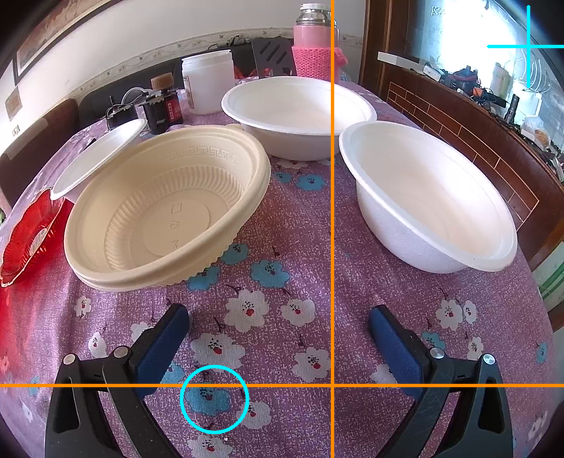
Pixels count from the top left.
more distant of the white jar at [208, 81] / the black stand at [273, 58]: the white jar
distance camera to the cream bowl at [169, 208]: 16 cm
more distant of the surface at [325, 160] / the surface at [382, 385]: the surface at [325, 160]
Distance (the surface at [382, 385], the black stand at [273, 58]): 36 cm
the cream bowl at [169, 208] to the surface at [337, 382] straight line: 17 cm
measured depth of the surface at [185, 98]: 36 cm
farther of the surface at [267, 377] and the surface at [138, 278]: the surface at [267, 377]
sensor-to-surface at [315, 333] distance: 11 cm
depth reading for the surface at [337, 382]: 9 cm
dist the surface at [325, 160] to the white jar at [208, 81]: 23 cm
